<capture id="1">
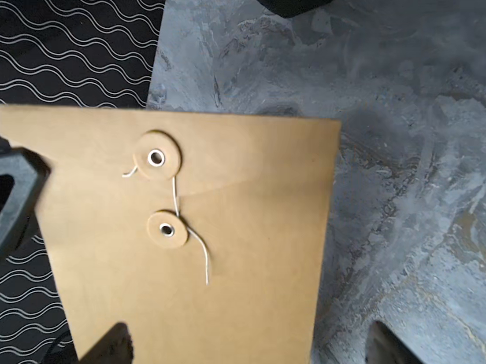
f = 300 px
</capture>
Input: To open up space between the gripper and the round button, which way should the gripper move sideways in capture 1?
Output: right
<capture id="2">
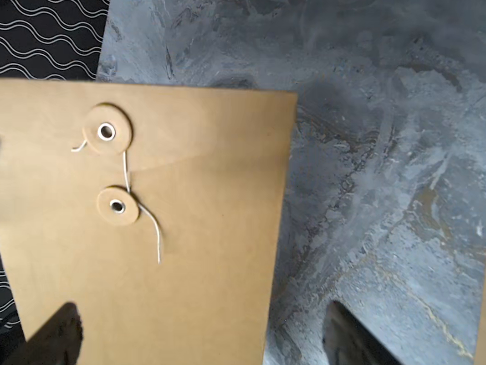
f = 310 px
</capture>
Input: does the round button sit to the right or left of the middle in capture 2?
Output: left
